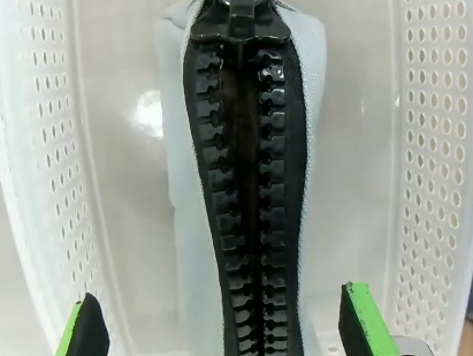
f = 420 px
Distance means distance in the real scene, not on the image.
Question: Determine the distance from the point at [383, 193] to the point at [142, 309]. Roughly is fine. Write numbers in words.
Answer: eighteen centimetres

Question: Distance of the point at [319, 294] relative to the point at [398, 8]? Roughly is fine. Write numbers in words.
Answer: eighteen centimetres

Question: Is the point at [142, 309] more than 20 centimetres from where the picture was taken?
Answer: yes

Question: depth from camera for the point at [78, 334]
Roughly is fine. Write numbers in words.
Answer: twelve centimetres

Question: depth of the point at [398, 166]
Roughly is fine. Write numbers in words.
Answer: twenty-four centimetres

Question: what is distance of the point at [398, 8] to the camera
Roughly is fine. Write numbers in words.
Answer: twenty-two centimetres

